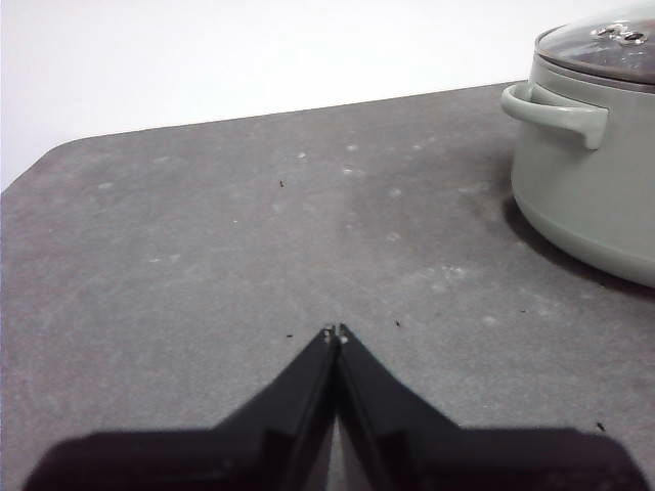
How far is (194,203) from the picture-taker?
0.490m

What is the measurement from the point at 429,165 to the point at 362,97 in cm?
30.3

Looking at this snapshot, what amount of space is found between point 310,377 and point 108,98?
0.747 m

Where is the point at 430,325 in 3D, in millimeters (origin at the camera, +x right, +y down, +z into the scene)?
(62, 52, 304)

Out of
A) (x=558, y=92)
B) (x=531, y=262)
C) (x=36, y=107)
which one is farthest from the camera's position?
(x=36, y=107)

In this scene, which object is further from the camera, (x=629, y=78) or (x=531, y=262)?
(x=531, y=262)

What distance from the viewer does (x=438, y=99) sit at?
0.709m

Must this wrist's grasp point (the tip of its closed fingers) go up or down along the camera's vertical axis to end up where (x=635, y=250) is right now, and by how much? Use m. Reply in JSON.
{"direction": "up", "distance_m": 0.025}

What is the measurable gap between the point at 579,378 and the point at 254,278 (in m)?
0.230

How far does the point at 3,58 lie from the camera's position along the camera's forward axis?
65.6 cm

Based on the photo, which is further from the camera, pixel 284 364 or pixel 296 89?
pixel 296 89

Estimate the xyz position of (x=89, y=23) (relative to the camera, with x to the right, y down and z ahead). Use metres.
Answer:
(-0.345, -0.314, 0.654)

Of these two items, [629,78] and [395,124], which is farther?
[395,124]

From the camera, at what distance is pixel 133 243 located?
1.399 ft

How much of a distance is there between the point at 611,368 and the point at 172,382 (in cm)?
25.4

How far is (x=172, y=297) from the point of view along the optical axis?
1.161 feet

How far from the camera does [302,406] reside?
0.086 metres

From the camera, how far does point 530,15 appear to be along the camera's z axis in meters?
0.729

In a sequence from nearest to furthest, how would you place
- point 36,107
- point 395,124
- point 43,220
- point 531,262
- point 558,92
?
1. point 558,92
2. point 531,262
3. point 43,220
4. point 395,124
5. point 36,107

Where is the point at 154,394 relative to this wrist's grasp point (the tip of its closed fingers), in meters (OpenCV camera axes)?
(-0.107, 0.061, 0.144)

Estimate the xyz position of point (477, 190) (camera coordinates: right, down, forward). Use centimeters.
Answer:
(13.9, -5.4, 45.4)

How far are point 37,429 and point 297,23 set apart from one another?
0.626 metres

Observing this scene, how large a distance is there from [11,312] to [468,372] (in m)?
0.336

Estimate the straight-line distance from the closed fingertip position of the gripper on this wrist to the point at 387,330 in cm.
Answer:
17.6

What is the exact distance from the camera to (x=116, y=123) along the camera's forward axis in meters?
0.734

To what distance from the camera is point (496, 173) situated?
482mm

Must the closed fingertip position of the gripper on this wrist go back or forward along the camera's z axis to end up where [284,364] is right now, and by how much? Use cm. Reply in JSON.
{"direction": "forward", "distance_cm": 15.4}
